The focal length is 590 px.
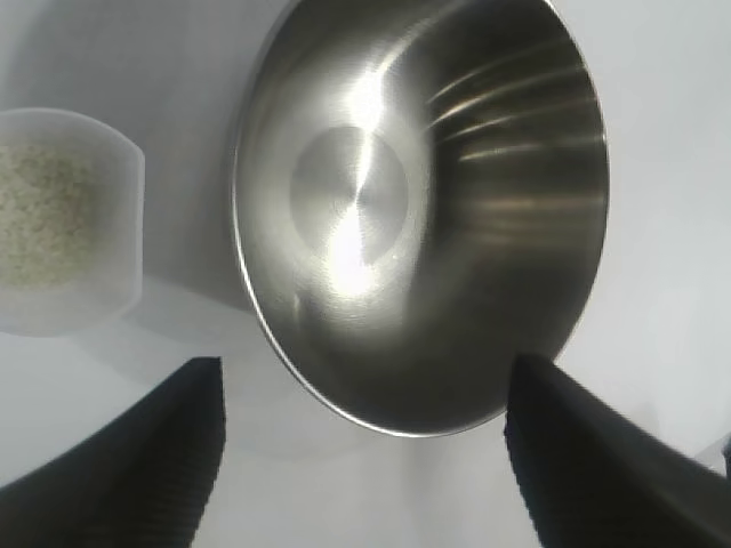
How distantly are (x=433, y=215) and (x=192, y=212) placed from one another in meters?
0.129

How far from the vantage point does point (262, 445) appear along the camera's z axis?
0.326 metres

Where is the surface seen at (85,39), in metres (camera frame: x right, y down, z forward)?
(-0.129, -0.099, 0.267)

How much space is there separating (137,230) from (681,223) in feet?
1.344

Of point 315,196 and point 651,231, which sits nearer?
point 315,196

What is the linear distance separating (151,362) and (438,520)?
0.227m

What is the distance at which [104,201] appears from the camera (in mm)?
273

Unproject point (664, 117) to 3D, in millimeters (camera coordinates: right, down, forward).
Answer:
(220, -107, 449)

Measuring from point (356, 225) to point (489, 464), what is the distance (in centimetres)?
21.8

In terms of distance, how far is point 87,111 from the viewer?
26.7 centimetres

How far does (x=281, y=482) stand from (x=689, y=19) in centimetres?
44.6

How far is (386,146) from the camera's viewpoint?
0.318m

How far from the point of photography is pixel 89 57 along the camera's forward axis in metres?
0.268

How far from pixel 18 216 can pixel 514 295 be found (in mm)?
234

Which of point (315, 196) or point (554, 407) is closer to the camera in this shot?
point (554, 407)

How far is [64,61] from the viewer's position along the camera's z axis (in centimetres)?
26.2

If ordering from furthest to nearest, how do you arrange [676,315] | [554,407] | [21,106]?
[676,315], [21,106], [554,407]

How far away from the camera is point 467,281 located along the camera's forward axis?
1.058 feet

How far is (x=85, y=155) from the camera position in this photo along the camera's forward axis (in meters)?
0.266

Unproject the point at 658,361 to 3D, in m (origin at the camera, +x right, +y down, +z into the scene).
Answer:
(0.231, 0.083, 0.481)

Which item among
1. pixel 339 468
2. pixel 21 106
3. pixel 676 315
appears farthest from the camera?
pixel 676 315

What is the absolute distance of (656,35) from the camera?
0.438 m

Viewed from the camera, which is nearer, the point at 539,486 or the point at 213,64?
the point at 539,486
